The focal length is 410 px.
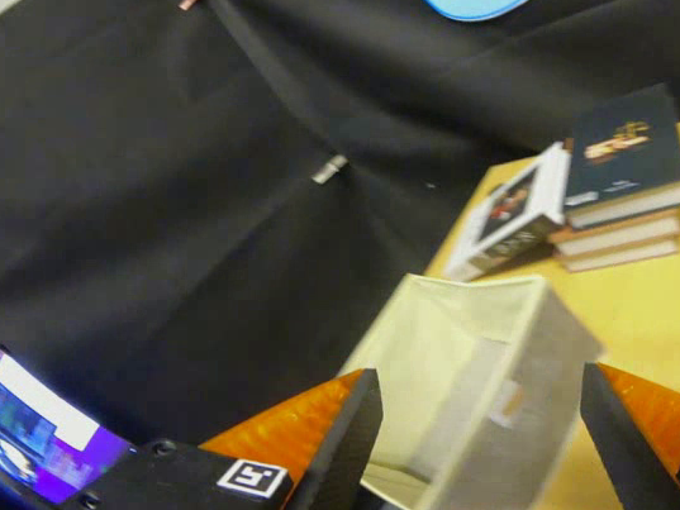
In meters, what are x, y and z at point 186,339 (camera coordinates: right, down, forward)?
(-0.389, 0.239, 0.958)

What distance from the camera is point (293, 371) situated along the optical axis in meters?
1.060

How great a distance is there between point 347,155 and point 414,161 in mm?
214

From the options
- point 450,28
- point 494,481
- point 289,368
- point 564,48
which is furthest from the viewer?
point 289,368

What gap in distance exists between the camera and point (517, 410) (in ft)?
0.949

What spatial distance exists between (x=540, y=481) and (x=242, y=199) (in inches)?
38.05

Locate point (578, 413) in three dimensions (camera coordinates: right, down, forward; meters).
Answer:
(0.224, 0.197, 0.348)

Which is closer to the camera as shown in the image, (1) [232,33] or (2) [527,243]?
(2) [527,243]

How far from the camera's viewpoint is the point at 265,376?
102.6cm

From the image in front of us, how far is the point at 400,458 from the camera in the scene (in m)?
0.494

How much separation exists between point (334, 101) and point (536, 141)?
1.826ft

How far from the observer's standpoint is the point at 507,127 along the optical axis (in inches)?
31.99

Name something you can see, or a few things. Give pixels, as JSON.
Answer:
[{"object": "storage box", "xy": [478, 391]}]

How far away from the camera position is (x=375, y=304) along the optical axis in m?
1.181

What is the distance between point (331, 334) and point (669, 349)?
34.84 inches

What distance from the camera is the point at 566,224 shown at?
18.00 inches

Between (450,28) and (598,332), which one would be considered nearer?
(598,332)

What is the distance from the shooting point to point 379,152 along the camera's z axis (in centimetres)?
110.1
